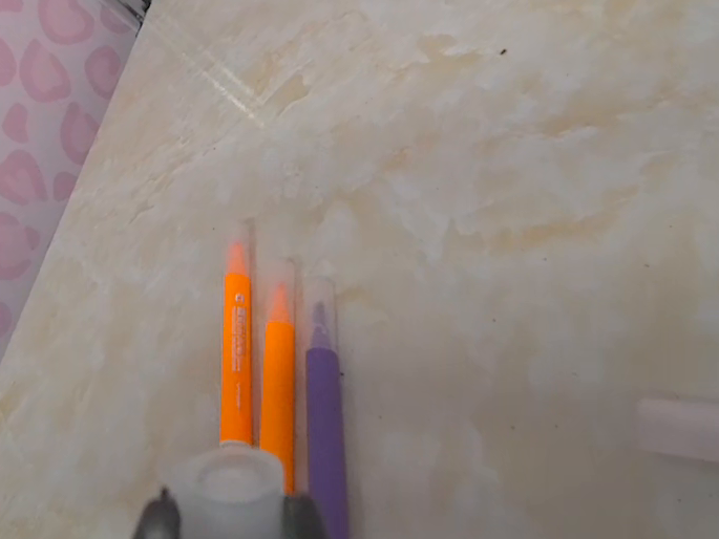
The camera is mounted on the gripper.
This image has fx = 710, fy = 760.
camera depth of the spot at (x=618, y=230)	29.8 cm
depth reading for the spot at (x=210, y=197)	47.5 cm
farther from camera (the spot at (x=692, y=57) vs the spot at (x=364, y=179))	the spot at (x=364, y=179)
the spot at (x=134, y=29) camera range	77.8 cm
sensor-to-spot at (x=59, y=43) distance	70.3 cm
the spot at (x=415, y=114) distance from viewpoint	39.1 cm
